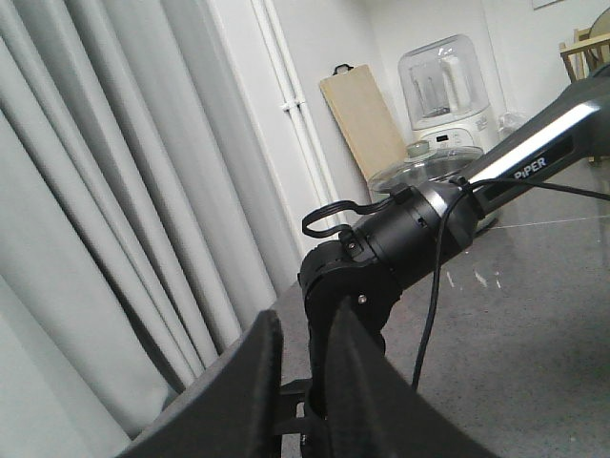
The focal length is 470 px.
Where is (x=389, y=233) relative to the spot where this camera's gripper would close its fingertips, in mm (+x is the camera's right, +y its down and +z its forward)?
(58, -17, 204)

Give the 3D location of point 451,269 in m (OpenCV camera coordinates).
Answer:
(0.251, 0.102, 0.813)

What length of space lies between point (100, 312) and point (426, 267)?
0.522m

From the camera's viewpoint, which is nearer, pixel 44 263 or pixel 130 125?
pixel 44 263

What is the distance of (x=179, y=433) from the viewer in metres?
0.064

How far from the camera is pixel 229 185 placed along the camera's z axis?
872mm

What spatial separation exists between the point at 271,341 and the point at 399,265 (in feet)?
0.758

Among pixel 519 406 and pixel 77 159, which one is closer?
pixel 519 406

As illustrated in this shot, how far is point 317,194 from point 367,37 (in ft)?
2.052

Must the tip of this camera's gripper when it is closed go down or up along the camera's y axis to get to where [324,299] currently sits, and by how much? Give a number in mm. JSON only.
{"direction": "down", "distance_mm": 27}

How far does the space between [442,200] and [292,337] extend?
52.0 centimetres

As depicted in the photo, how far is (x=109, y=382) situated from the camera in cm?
67.7

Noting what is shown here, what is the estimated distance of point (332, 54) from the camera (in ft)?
4.085

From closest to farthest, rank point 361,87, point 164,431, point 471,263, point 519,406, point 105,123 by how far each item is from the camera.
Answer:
1. point 164,431
2. point 519,406
3. point 105,123
4. point 471,263
5. point 361,87

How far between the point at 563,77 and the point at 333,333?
1438 millimetres

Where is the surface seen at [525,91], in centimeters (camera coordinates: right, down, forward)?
(62.9, -34.0, 135.5)

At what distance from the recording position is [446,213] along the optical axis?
0.307 meters

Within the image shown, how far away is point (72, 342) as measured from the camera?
2.117 ft

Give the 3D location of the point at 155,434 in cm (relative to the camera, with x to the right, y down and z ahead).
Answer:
(-2.0, 3.1, 6.5)

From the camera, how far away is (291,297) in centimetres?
92.4

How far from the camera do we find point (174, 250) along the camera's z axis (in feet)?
2.604

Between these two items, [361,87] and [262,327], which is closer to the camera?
[262,327]

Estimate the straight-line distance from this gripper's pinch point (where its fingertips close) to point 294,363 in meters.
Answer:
0.614

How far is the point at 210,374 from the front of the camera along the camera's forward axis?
2.465 ft

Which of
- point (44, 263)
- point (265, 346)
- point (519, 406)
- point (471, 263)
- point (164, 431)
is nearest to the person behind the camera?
point (164, 431)

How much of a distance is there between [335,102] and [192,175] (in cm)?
50.1

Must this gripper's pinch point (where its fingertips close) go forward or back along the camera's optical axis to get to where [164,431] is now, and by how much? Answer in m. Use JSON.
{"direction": "back", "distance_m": 0.051}
